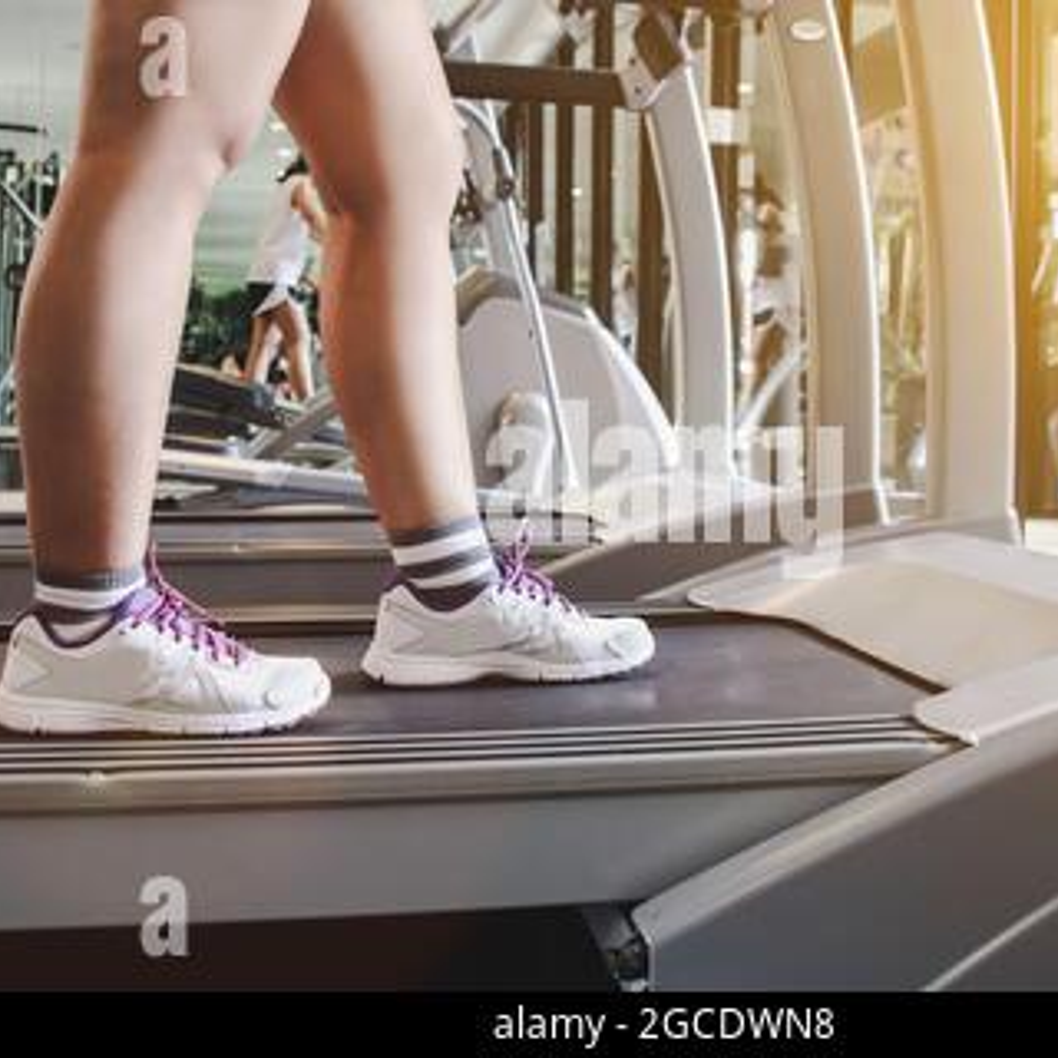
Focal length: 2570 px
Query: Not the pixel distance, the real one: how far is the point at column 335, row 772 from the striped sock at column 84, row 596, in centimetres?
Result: 25 cm
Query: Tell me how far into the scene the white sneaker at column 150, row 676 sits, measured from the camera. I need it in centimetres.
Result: 201 cm
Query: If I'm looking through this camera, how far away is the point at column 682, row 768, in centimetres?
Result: 198 cm
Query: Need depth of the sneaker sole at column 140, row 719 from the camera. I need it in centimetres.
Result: 201 cm
